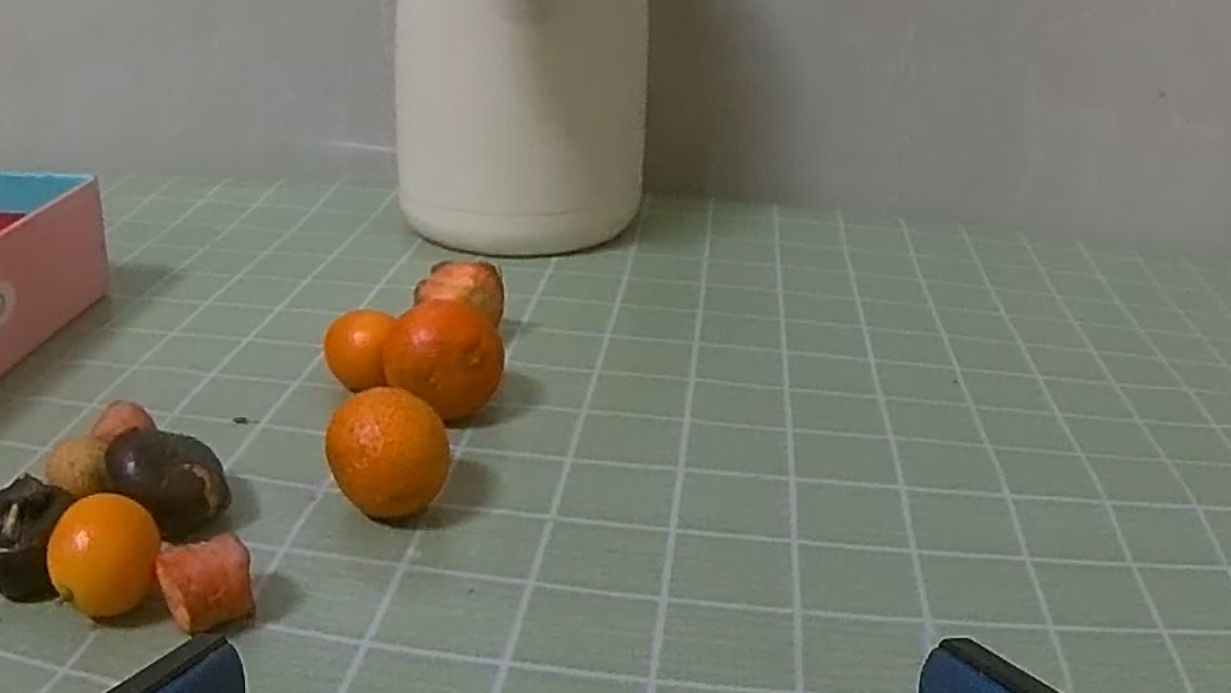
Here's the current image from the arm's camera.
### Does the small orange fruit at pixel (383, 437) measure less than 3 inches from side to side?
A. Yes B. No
A.

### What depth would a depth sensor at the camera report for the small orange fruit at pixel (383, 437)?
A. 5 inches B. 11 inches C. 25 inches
B.

